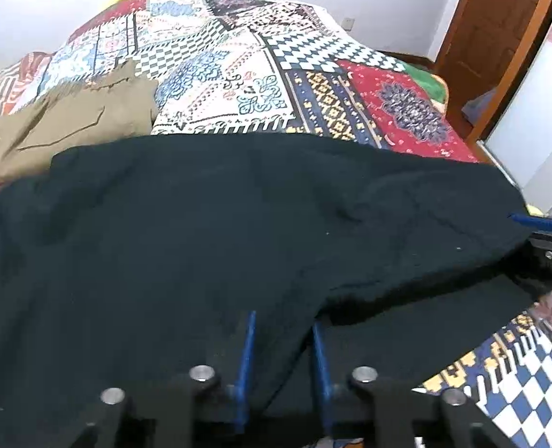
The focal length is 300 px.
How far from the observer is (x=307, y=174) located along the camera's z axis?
193 mm

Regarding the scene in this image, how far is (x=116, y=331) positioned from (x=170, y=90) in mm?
288

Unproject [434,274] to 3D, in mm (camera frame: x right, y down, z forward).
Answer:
(79, 24, 132)

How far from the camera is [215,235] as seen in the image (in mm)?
153

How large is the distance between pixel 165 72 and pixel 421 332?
0.482 metres

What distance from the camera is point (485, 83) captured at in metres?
1.451

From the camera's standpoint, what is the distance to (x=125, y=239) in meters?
0.150

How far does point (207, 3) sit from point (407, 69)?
49.4 centimetres

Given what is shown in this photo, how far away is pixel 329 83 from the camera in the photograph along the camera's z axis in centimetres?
31.6

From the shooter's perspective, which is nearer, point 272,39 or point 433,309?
point 433,309

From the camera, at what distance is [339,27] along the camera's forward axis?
1.809ft

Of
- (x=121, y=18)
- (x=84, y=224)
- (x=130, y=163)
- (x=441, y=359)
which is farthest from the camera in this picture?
(x=121, y=18)

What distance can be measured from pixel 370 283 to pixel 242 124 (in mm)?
205

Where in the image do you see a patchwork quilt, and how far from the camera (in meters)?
(264, 72), 0.305 meters

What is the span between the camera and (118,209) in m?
0.166

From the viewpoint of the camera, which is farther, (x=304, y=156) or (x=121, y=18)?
(x=121, y=18)

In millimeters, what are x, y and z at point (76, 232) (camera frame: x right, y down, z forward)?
(-123, 3, 154)

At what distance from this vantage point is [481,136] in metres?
1.146
